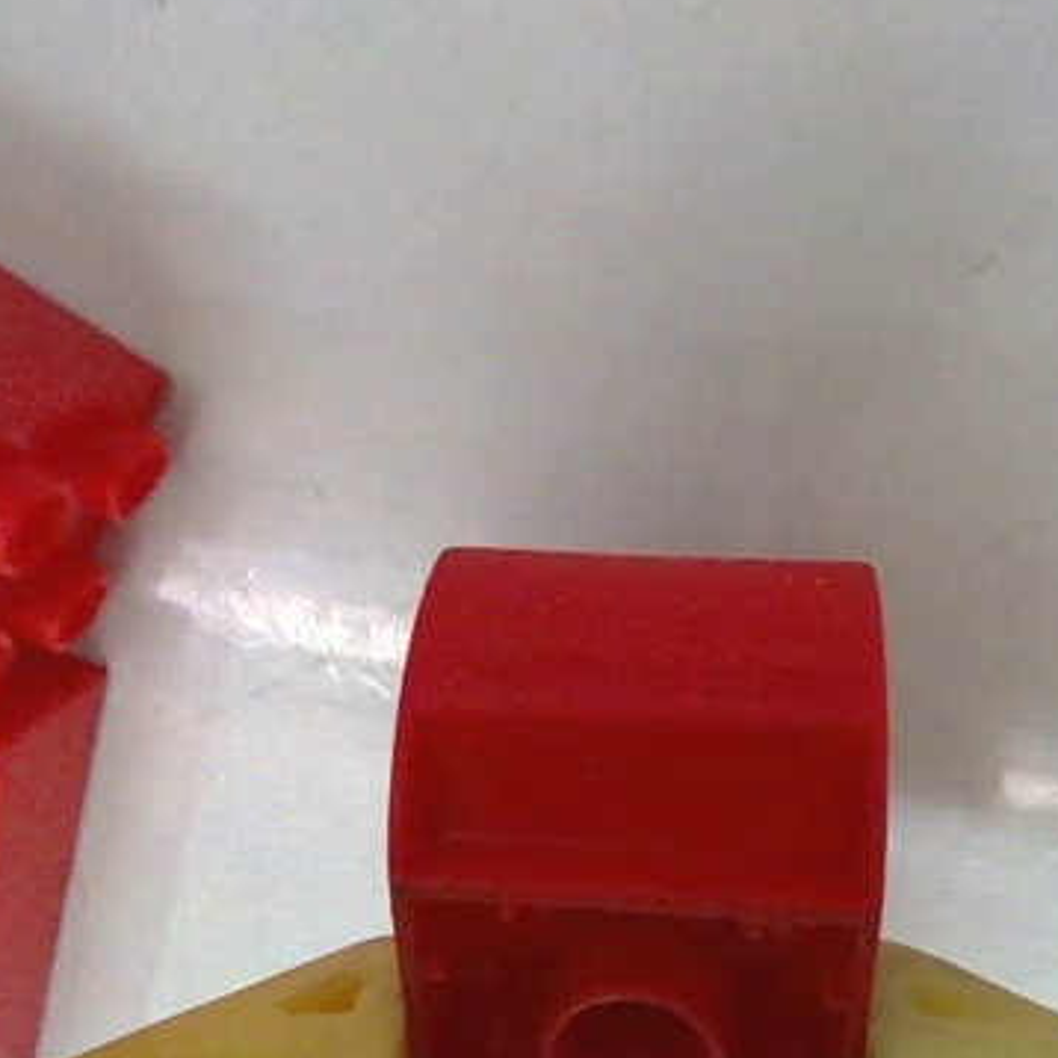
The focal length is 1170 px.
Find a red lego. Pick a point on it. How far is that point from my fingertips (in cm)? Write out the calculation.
Where the fingertips would meet: at (637, 1006), depth: about 9.4 cm
Red lego: at (642, 781), depth: about 7.3 cm
Ahead = object depth - fingertip depth = 7.3 - 9.4 = -2.1 cm
Right of the fingertips: about 0.0 cm
Down from the fingertips: about -2.2 cm
Total distance = sqrt(ahead^2 + right^2 + down^2) = sqrt((-2.1)^2 + 0.0^2 + (-2.2)^2) = 3.0 cm
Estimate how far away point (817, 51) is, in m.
0.096
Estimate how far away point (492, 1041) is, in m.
0.079
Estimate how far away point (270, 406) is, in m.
0.113
